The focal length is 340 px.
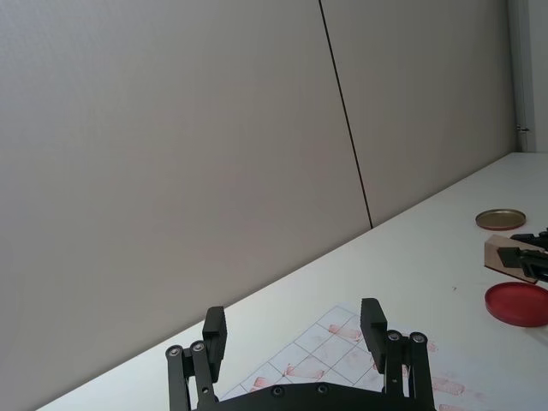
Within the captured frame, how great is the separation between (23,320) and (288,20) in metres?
0.505

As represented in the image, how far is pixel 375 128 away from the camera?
1.886ft

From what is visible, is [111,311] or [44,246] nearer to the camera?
[44,246]

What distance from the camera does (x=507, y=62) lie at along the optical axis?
719 millimetres

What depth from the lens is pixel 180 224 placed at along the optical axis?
0.445 m

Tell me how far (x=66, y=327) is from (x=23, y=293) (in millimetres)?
62

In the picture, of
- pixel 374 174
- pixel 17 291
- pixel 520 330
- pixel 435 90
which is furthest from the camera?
pixel 435 90

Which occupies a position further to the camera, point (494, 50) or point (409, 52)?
point (494, 50)

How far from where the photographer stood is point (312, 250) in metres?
0.544

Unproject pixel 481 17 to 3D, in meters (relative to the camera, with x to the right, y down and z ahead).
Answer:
(0.410, -0.364, 0.664)

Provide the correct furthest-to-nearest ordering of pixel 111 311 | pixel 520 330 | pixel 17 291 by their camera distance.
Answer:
pixel 111 311 > pixel 17 291 > pixel 520 330

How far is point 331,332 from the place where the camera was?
380 millimetres

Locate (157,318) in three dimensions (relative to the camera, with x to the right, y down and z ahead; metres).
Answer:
(-0.155, 0.157, 0.443)

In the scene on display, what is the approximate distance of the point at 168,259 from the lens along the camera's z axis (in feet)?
1.451

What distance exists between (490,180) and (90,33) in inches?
27.86

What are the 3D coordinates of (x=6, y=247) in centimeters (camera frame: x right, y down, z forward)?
(-29.1, 5.1, 36.1)

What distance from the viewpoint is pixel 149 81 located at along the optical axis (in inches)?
16.00

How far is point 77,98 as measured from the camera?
37.4 cm

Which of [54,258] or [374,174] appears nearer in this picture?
[54,258]

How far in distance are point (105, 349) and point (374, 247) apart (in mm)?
399

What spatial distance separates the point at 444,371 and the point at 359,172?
13.21 inches

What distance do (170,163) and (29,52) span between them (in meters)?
0.183

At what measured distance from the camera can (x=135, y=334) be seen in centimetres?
43.2
